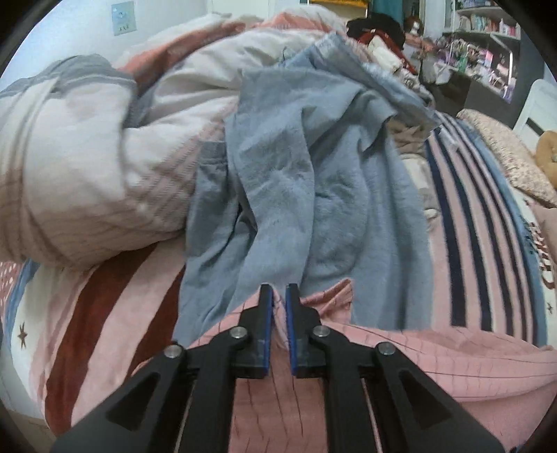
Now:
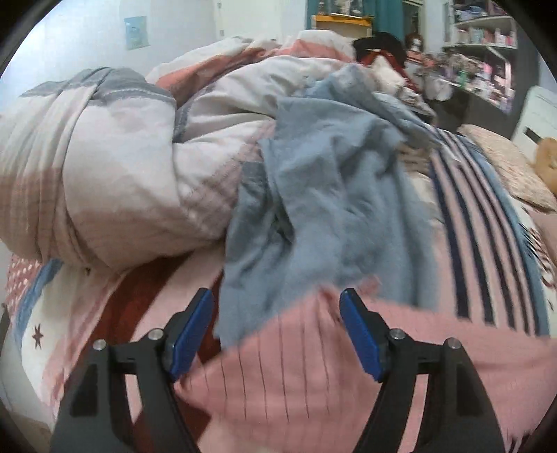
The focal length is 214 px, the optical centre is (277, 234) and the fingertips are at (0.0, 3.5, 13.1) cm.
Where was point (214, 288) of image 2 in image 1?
[175, 284]
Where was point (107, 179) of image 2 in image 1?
[59, 175]
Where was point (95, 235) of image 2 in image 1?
[55, 234]
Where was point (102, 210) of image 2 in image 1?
[57, 208]
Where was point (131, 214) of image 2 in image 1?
[81, 210]
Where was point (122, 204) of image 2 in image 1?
[72, 200]
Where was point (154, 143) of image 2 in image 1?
[102, 131]
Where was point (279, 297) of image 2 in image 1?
[232, 298]
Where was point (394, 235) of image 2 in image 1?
[379, 225]
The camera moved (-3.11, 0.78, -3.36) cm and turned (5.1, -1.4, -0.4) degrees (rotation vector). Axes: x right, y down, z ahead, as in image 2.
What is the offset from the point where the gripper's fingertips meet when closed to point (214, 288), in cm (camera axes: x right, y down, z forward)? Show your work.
In image 1: (175, 284)
Lens distortion: too large to triangulate
Depth ≈ 23.7 cm
Right of the camera ≈ -7.4 cm
Down from the camera ≈ 6.3 cm
From the fingertips = (right, down, depth) - fingertips = (-7.4, 6.3, 23.7) - (0.0, 3.5, 13.1) = (-7.4, 2.8, 10.6) cm
If I closed now, would that point be between the fingertips? no
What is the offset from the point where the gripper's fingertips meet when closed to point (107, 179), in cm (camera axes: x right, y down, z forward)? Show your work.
In image 1: (59, 175)
Lens distortion: too large to triangulate
Depth ≈ 14.8 cm
Right of the camera ≈ -15.9 cm
Down from the camera ≈ -5.1 cm
From the fingertips = (right, down, depth) - fingertips = (-15.9, -5.1, 14.8) - (0.0, 3.5, 13.1) = (-15.9, -8.6, 1.7) cm
If I closed now, would that point be between the fingertips? no
